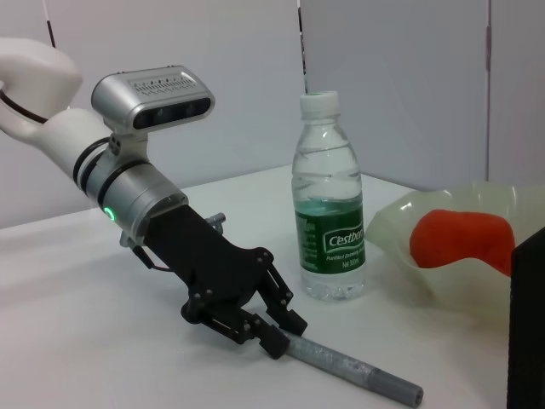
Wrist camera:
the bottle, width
Approx. 5.9 cm

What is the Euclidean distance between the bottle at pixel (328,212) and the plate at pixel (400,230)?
Approx. 10.8 cm

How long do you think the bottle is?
Approx. 17.6 cm

